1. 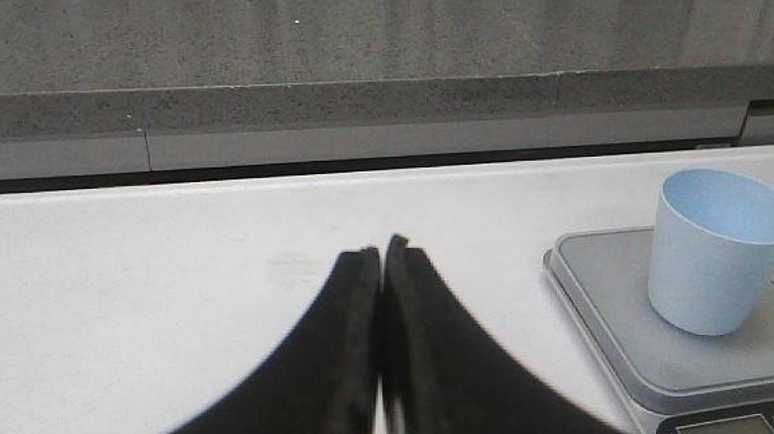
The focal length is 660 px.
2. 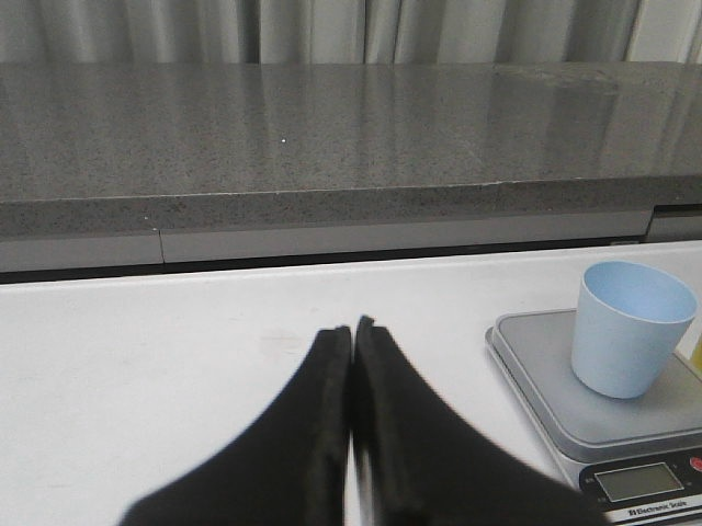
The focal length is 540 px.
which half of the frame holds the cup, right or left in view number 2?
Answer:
right
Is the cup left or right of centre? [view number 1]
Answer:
right
